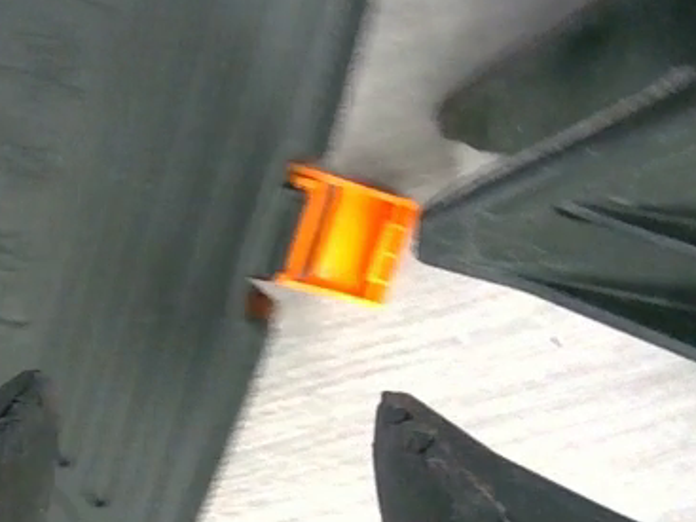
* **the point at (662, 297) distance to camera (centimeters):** 19.9
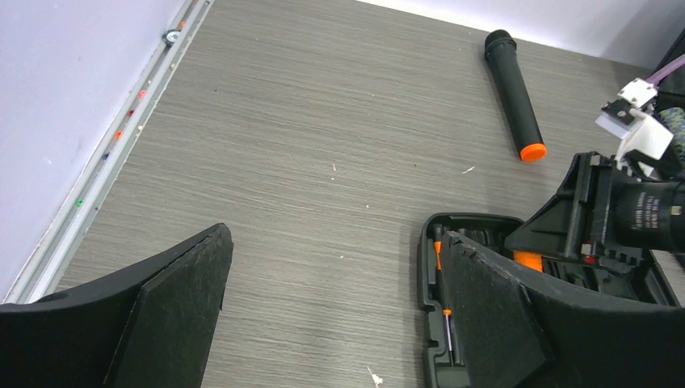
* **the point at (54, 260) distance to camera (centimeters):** 35.1
